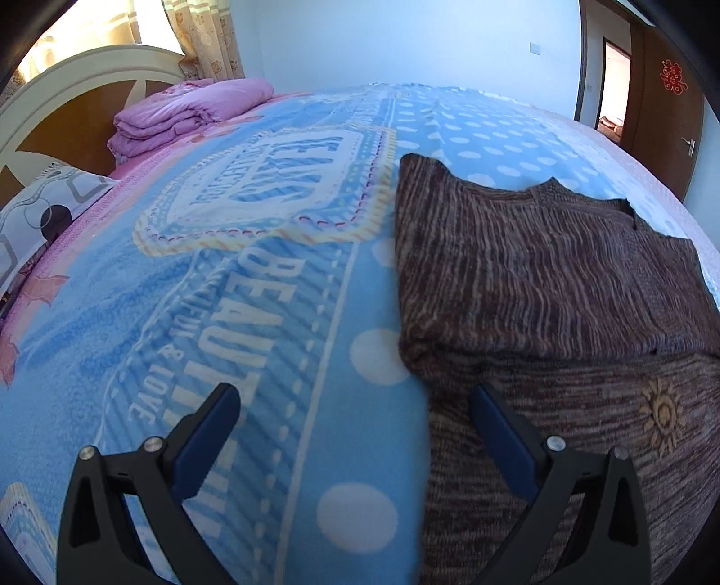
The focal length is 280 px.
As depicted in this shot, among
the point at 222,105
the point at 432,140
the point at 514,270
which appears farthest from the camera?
the point at 222,105

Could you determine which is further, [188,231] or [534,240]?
[188,231]

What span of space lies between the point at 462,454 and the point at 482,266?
101 mm

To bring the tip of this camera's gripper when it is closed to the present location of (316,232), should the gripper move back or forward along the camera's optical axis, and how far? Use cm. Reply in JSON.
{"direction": "forward", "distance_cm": 4.8}

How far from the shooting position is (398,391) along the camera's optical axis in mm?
108

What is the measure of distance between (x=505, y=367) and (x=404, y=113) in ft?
1.632

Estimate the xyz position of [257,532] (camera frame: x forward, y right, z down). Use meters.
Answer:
(0.073, -0.036, 0.085)

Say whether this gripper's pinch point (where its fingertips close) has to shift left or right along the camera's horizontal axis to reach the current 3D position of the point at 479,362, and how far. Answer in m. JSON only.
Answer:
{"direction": "right", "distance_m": 0.056}

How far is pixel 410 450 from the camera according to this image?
3.63 inches

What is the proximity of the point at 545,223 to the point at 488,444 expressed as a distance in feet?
0.621

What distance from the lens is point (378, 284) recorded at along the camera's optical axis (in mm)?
145

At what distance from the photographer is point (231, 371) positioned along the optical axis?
11.8cm

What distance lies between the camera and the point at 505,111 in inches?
20.39

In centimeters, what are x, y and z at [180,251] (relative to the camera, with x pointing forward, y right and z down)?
(18.3, -13.5, -4.3)

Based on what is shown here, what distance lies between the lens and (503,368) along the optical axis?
0.109 m

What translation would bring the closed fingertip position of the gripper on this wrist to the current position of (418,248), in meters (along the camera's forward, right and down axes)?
(0.020, 0.038, -0.068)

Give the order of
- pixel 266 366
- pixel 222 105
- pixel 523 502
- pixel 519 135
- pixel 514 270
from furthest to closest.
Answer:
pixel 222 105, pixel 519 135, pixel 514 270, pixel 266 366, pixel 523 502

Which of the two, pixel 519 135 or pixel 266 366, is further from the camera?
pixel 519 135

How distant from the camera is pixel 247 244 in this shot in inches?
6.97

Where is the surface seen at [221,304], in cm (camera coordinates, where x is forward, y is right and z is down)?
(14.4, -7.4, -0.1)

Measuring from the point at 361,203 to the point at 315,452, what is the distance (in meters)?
0.173

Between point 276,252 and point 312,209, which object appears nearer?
point 276,252

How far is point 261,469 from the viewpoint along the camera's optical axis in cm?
9.0

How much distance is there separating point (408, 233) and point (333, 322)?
7.2cm

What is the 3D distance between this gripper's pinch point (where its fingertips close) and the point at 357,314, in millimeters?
31

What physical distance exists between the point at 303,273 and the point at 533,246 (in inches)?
6.24

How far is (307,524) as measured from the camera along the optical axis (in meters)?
0.076
